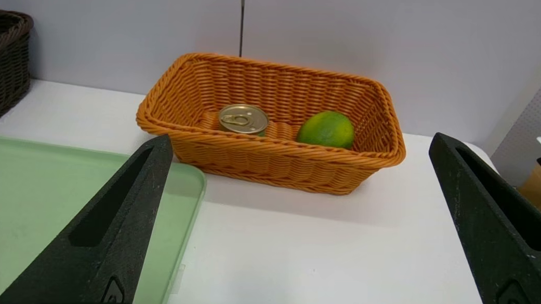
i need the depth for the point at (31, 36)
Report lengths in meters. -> Estimated at 0.519 m.
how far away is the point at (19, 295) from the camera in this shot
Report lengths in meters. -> The point at (19, 295) sits about 0.063 m away.
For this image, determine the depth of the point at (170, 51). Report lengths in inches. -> Estimated at 20.0 in.
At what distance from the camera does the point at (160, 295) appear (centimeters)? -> Approximately 30.1 cm.
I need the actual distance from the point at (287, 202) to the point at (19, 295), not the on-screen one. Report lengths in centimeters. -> Somewhere around 36.7 cm.
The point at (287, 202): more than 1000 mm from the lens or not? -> no
